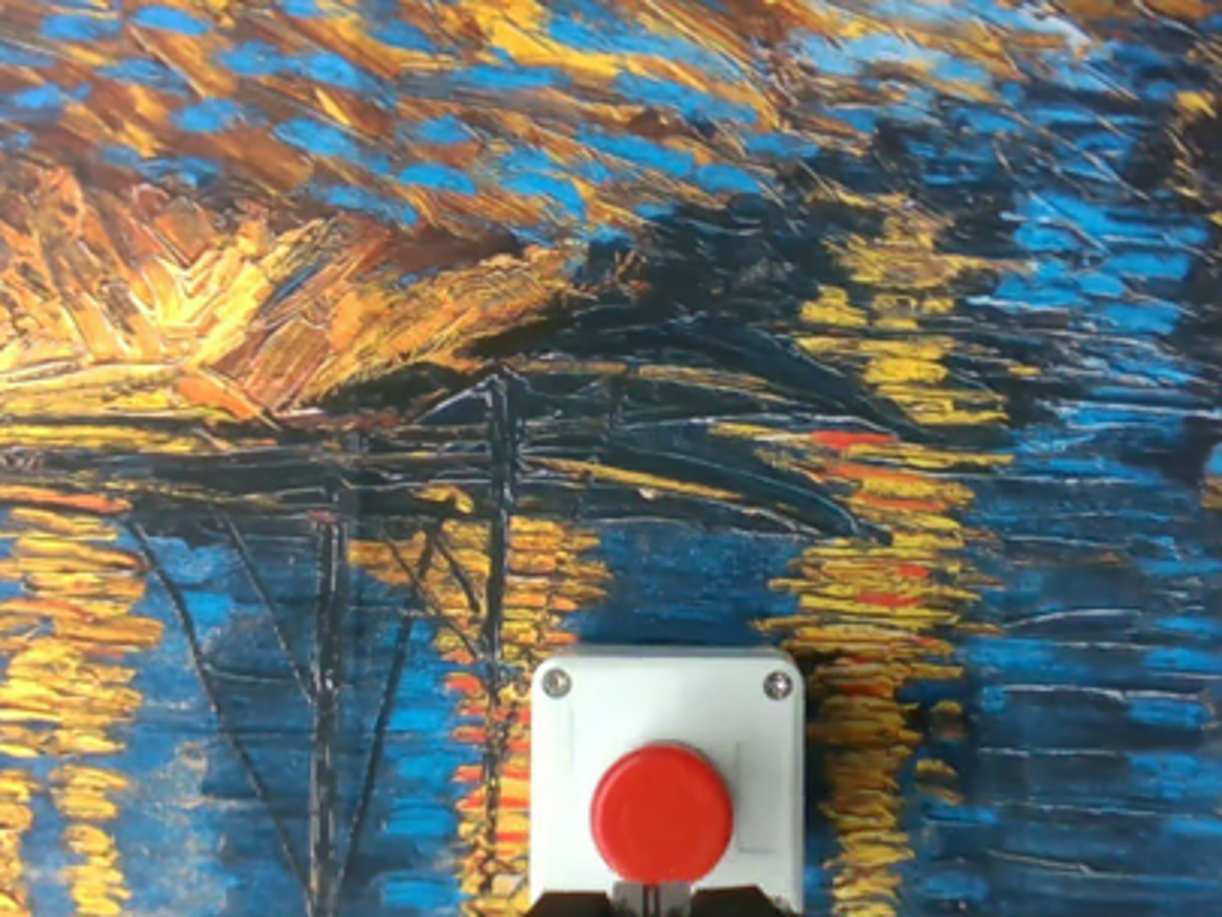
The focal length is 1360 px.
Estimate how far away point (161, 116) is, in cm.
39.4
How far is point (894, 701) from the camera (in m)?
0.390
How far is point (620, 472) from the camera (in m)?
0.391
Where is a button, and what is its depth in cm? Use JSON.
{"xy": [665, 806], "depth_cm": 30.6}
